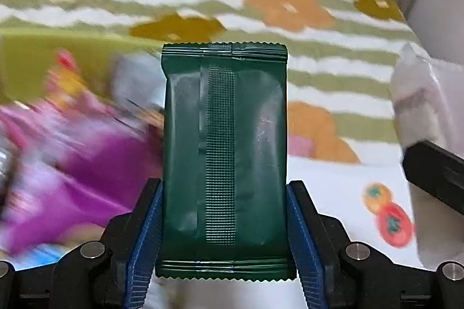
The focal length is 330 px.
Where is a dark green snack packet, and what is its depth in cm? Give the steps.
Pixel: (224, 153)
Edge pixels: (163, 162), (286, 162)
Size in the image = 286 - 163 = 123 px
Physical size ~ 4.2 cm
Distance = focal length * physical size / size in the image = 330 * 4.2 / 123 = 11.3 cm
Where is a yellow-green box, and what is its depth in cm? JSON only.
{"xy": [11, 56], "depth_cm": 29.0}
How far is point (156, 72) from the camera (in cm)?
26.5
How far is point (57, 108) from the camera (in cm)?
23.2
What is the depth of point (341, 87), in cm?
73.5
